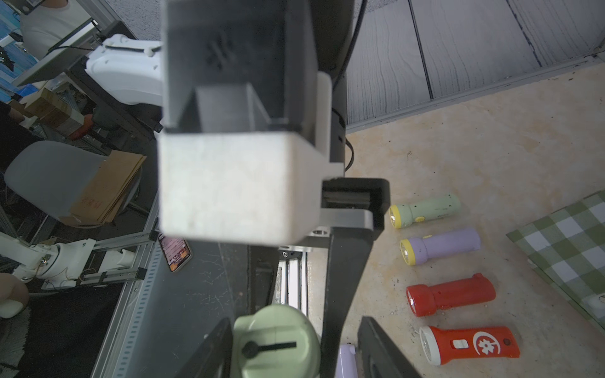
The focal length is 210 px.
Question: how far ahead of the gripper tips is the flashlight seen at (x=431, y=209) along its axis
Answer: 29.0 cm

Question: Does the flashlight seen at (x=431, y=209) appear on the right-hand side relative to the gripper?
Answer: yes

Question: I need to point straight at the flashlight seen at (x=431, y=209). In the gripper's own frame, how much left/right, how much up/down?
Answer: right by 24.8 cm, then down by 10.3 cm

